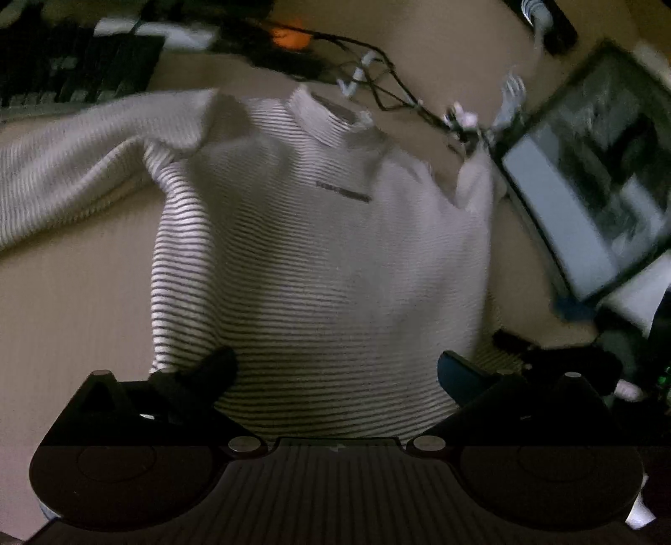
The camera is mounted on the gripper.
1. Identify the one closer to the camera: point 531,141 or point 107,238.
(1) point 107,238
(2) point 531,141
1
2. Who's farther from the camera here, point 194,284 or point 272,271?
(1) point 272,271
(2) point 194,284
1
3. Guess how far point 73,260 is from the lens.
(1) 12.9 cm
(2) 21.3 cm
1
